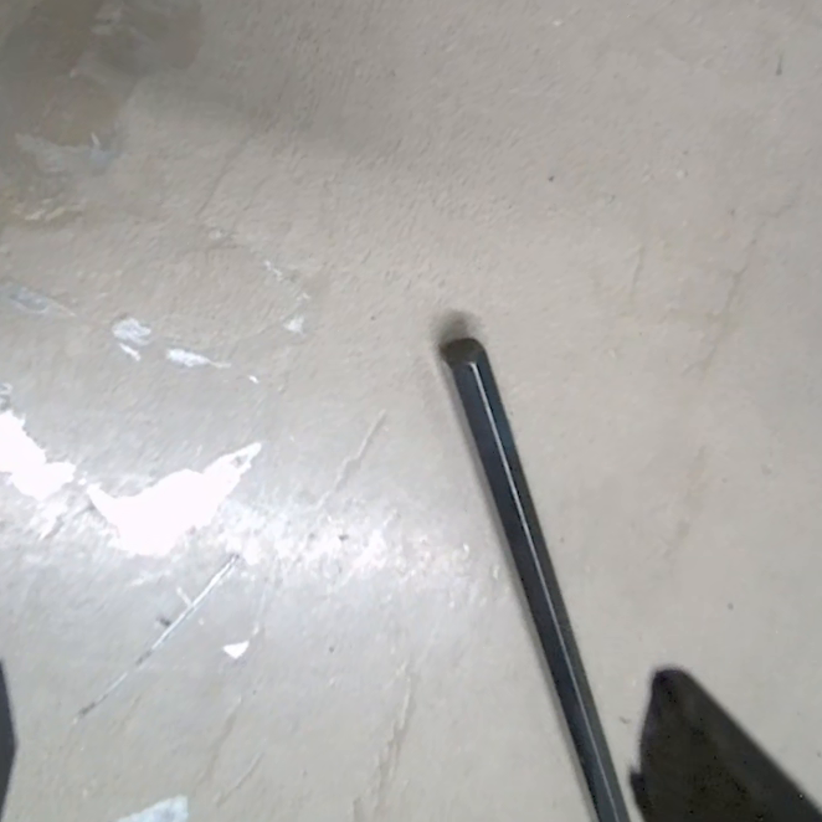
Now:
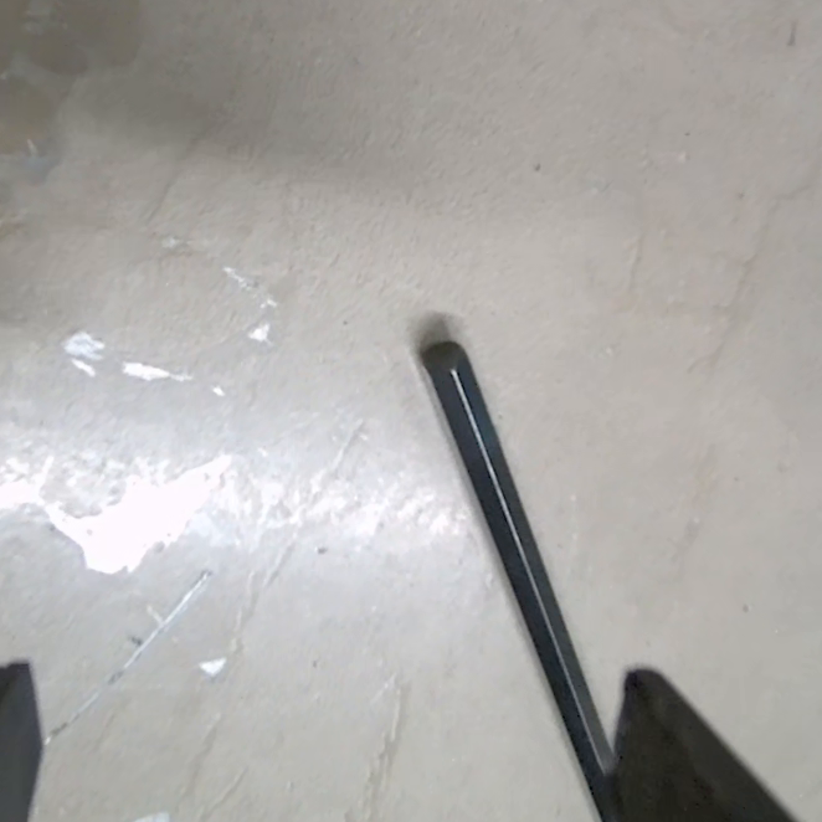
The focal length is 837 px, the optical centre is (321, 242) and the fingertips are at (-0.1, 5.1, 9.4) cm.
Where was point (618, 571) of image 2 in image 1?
[615, 566]
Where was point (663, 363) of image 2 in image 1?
[660, 366]
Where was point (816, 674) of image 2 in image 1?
[794, 674]
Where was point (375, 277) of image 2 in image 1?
[402, 275]
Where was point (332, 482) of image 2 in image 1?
[355, 470]
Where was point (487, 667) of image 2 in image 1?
[492, 657]
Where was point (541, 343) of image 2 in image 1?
[551, 343]
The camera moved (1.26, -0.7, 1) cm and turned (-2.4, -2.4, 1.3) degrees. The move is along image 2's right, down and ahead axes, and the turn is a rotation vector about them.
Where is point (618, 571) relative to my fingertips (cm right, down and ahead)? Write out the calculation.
In image 1: (615, 566)
Lens distortion: small
Without the rotation = (615, 566) rotated by (2.4, 2.4, -1.3) degrees = (657, 524)
Disparity in y = 524 − 571 = -47 px
Pixels from centre = 524 − 242 = 282 px
Depth = (focal length × move down − pixels from centre × move ahead) ÷ disparity = (837 × (-0.7) − 282 × 1) ÷ (-47) = (-585.9 − 282) ÷ (-47) = -867.9 ÷ (-47) = 18.5 cm
Right of the camera ≈ 6.6 cm
Down from the camera ≈ 6.8 cm
From the fingertips = (right, down, depth) − fingertips = (6.6, 6.8, 18.5) − (-0.1, 5.1, 9.4) = (6.7, 1.7, 9.1) cm
If I closed now, would that point be between the fingertips? no
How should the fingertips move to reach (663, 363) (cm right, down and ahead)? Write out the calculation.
In image 1: (660, 366)
Lens distortion: small
Without the rotation = (660, 366) rotated by (2.4, 2.4, -1.3) degrees = (702, 324)
Disparity in x = 702 − 663 = 39 px
Pixels from centre = 702 − 321 = 381 px
Depth = (focal length × move right − pixels from centre × move ahead) ÷ disparity = (837 × 1.26 − 381 × 1) ÷ 39 = (1054.62 − 381) ÷ 39 = 673.62 ÷ 39 = 17.3 cm
Right of the camera ≈ 7.1 cm
Down from the camera ≈ 2.3 cm
From the fingertips = (right, down, depth) − fingertips = (7.1, 2.3, 17.3) − (-0.1, 5.1, 9.4) = (7.2, -2.8, 7.9) cm
If I closed now, would that point be between the fingertips? no
